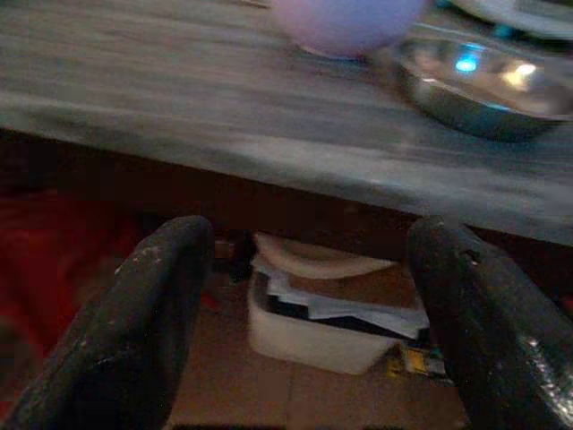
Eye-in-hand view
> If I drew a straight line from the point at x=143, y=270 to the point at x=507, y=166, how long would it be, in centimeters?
21.6
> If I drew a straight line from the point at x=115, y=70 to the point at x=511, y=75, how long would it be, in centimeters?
28.2
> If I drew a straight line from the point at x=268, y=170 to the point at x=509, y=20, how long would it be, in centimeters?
45.5
